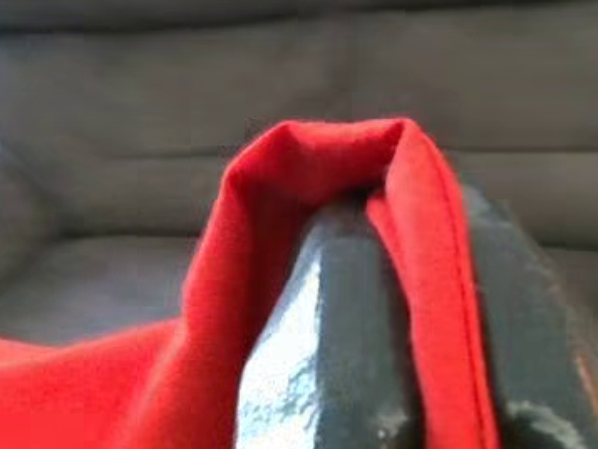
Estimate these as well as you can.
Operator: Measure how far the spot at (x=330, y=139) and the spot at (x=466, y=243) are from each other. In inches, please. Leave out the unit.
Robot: 1.0
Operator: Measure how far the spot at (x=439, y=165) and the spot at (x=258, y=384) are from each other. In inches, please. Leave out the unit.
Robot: 1.2
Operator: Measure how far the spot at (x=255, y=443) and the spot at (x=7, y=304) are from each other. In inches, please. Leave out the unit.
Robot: 36.0
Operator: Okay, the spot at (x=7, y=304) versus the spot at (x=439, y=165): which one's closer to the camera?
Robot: spot at (x=439, y=165)
